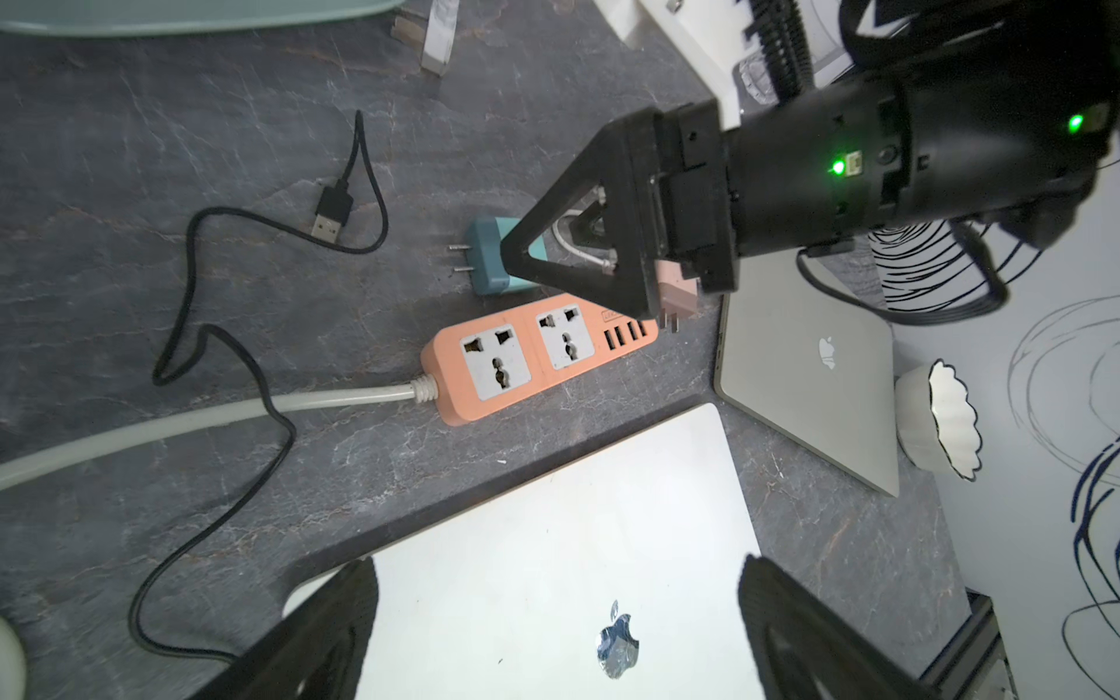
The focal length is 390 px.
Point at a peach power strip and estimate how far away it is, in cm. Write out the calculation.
Location: (511, 353)
Edge pixels: (521, 305), (554, 385)
Size in the image = √((554 − 521)² + (385 − 305)²) = 87 px
Actual size ≈ 4.8 cm
Distance = focal length × actual size / size in the image = 390 × 4.8 / 87 = 21.5 cm
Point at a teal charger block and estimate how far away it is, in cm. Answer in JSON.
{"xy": [492, 280], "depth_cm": 23.2}
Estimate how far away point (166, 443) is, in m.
0.17
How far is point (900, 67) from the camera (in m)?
0.12
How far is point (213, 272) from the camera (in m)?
0.18
